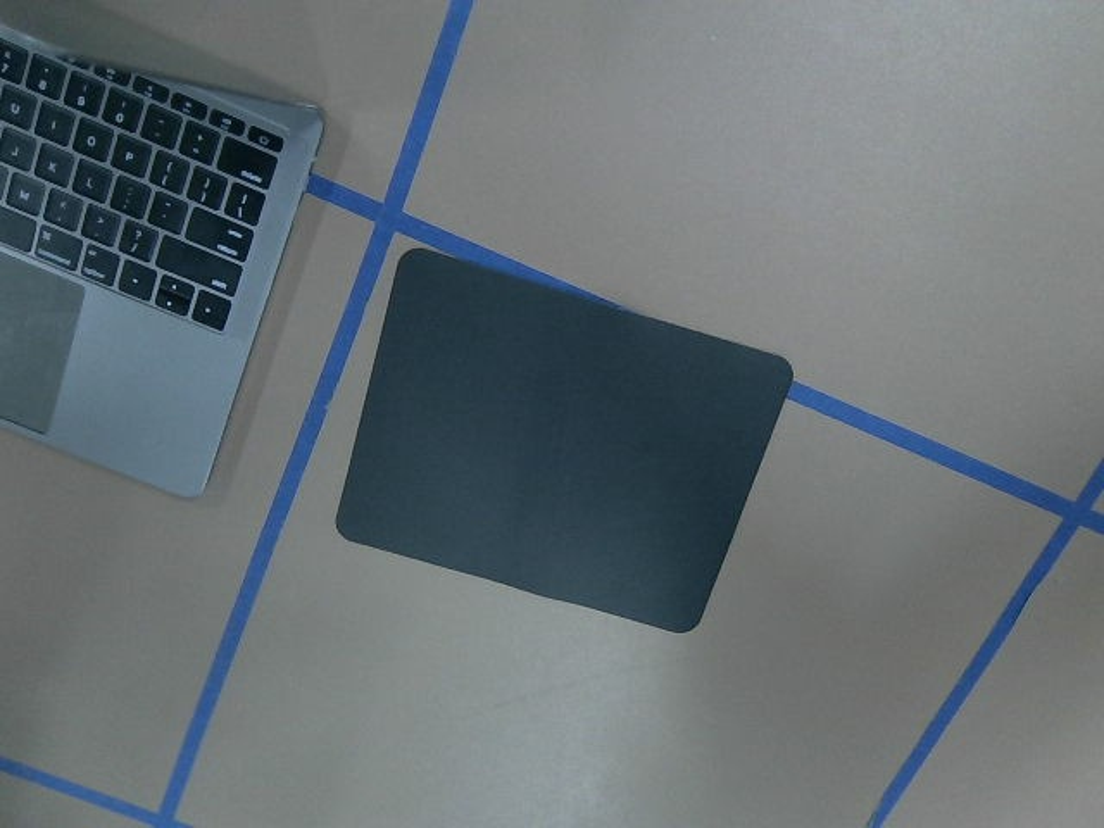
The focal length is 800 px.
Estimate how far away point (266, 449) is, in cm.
42.8
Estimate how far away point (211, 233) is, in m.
0.391
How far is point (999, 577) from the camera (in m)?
0.437
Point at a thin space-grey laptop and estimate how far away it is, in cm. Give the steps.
Pixel: (150, 188)
Edge pixels: (61, 449), (161, 76)
Apparent size = √((161 - 61)² + (449 - 76)²) = 386 px
Real size ≈ 20.0 cm
Distance = focal length · real size / apparent size = 800 · 20.0 / 386 = 41.5 cm
